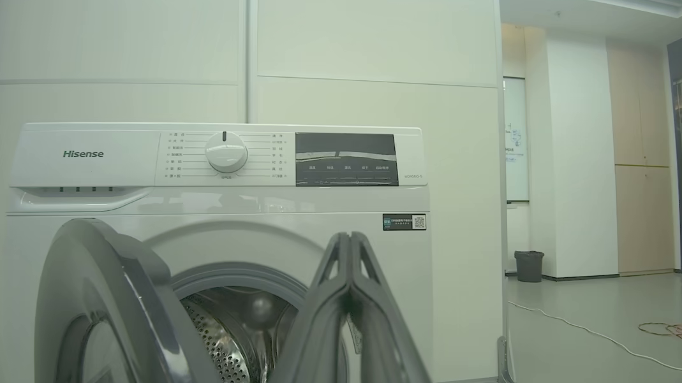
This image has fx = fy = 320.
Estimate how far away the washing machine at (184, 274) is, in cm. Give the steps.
Actual span ≈ 55.0 cm
Edges: (5, 275), (431, 273)
Apparent span = √((431 - 5)² + (275 - 273)²) = 426 px
Depth = focal length × actual span / apparent span = 320 × 55.0 / 426 = 41.3 cm
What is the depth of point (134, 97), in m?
0.970
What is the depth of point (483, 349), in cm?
118.0
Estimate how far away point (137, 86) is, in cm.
97.4
